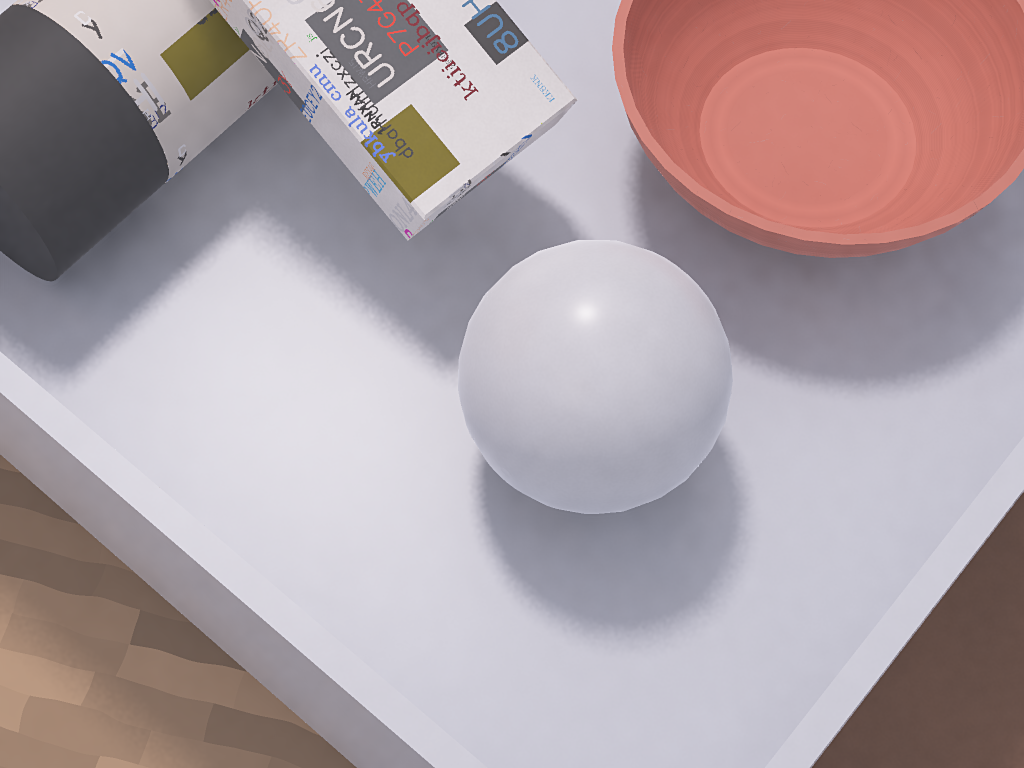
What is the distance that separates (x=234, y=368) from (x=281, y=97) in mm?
88

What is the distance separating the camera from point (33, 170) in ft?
1.343

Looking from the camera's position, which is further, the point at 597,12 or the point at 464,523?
the point at 597,12

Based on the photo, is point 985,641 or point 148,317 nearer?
point 985,641

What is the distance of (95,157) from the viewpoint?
418 millimetres

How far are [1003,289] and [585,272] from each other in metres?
0.139

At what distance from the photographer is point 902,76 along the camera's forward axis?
1.578 feet

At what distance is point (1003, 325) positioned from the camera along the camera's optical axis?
0.453 metres

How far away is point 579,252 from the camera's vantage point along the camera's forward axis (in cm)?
39.1

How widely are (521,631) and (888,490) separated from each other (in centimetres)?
10.2

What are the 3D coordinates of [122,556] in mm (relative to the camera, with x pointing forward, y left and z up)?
(415, 97, -43)

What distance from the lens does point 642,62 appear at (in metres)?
0.460

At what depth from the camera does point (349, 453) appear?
0.433 meters

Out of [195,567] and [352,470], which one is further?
[352,470]

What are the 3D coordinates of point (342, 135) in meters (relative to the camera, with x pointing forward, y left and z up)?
(0.419, 0.043, 0.062)

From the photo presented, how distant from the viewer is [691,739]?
40.2 cm

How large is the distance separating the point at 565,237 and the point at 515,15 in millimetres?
78
